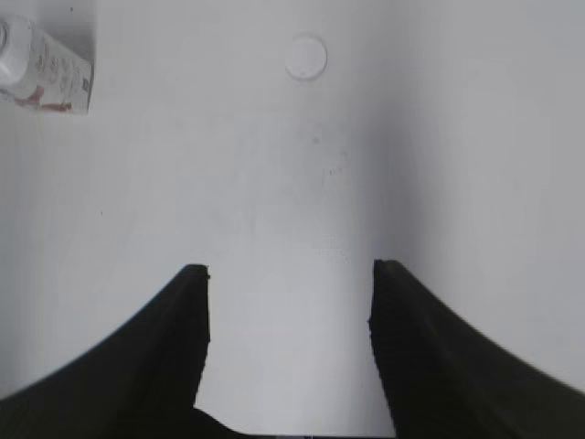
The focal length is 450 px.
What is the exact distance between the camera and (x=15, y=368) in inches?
17.10

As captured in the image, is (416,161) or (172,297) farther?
(416,161)

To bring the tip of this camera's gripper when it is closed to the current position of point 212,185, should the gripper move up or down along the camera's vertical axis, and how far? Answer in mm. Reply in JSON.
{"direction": "up", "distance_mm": 42}

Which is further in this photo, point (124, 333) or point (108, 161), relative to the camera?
point (108, 161)

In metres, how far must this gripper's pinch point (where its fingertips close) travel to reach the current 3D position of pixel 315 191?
0.298

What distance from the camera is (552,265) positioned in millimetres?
394

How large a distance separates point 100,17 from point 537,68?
41.3 cm

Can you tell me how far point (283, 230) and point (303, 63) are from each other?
158mm

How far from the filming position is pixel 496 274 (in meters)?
0.398

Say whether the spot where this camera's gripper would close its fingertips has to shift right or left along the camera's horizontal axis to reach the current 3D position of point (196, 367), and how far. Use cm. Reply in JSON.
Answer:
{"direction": "left", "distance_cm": 2.2}

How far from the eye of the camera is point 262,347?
0.414 meters

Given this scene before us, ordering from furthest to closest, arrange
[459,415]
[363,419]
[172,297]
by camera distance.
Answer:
[363,419] → [172,297] → [459,415]

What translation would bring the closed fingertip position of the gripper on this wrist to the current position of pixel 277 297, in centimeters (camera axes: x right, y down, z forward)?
(-1.5, 6.2, 29.3)

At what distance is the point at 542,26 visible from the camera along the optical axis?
404 mm

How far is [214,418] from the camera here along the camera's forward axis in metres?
0.415

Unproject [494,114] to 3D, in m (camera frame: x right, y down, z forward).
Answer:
(0.179, -0.079, 0.404)

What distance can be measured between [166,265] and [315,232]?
0.474ft

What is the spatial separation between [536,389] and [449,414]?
0.013 metres

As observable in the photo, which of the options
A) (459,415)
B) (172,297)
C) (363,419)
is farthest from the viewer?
(363,419)

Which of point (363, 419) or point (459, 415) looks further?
point (363, 419)

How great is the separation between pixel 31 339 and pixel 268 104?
1.048 feet

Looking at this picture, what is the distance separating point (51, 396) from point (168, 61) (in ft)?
1.358

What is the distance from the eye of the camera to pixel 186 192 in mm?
427

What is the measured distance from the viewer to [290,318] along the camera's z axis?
16.25 inches

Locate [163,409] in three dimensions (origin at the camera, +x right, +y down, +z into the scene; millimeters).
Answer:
(-24, 37, 82)

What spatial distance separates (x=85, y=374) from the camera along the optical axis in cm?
7.0

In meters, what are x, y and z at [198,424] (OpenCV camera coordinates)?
(-0.088, 0.204, 0.416)
